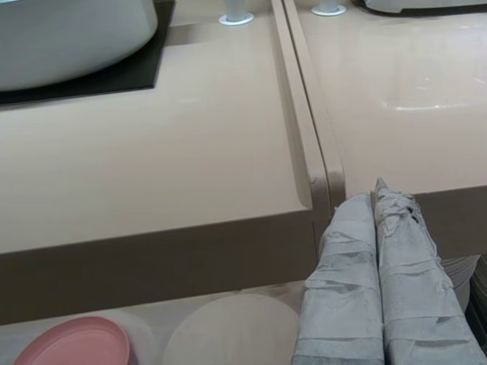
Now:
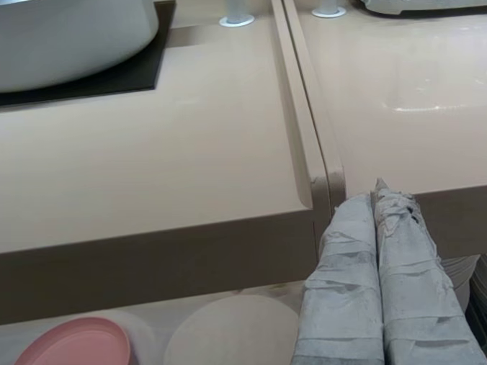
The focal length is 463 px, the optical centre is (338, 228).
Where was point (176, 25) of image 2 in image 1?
[176, 23]
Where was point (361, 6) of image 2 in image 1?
[361, 5]
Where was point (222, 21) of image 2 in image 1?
[222, 19]
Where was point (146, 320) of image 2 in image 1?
[145, 319]
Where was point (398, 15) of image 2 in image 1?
[399, 13]
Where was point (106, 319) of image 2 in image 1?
[105, 318]
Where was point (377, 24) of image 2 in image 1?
[377, 22]
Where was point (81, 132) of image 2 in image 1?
[80, 131]
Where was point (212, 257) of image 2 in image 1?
[212, 257]
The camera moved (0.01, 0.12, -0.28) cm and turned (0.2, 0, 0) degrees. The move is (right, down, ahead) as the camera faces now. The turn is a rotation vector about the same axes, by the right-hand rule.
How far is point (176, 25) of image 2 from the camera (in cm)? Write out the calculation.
In image 1: (176, 23)
Lens distortion: small
Corrected for the turn = (176, 23) rotated by (-0.2, 0, 0) degrees = (176, 25)
Parallax in x = 176 - 176 = 0 px, too small to triangulate
Depth ≈ 71.8 cm
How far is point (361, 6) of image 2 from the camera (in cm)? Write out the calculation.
In image 1: (361, 5)
Lens distortion: small
Corrected for the turn = (361, 5) rotated by (-0.2, 0, 0) degrees = (361, 7)
Parallax in y = 7 - 6 = 1 px, too small to triangulate
Depth ≈ 75.4 cm
